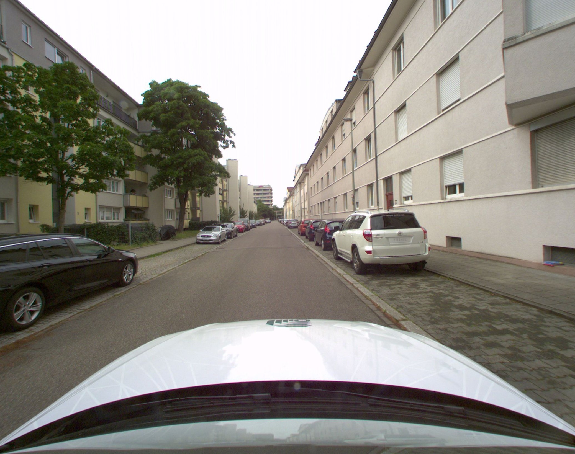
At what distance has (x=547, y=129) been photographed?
19.6 feet

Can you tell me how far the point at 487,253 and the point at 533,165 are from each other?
2.57 meters

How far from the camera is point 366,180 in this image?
17461mm

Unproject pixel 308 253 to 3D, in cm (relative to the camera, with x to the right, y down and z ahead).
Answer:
(89, 115, 1170)

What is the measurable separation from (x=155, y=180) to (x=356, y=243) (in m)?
26.1

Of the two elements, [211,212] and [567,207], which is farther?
[211,212]

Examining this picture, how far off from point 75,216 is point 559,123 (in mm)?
26990

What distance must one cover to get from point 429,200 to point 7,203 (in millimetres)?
22775

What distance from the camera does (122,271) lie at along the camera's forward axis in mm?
6865

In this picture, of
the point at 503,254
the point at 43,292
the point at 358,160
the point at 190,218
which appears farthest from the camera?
the point at 190,218

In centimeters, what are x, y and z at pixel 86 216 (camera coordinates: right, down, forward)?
(-1698, -91, 2239)

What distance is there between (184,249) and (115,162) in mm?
6043

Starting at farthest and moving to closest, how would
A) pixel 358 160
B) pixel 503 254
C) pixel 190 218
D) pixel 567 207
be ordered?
pixel 190 218, pixel 358 160, pixel 503 254, pixel 567 207

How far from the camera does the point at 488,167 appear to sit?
295 inches

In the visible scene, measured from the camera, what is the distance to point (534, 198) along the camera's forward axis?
6.25 metres

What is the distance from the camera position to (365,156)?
17.6m

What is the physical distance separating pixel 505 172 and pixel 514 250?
6.47ft

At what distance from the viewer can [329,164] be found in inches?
1153

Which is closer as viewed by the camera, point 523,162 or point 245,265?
point 523,162

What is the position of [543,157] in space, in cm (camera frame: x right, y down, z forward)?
(578, -156, 611)

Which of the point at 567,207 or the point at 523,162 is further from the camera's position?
the point at 523,162

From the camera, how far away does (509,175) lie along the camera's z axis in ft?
22.6

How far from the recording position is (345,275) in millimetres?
7197
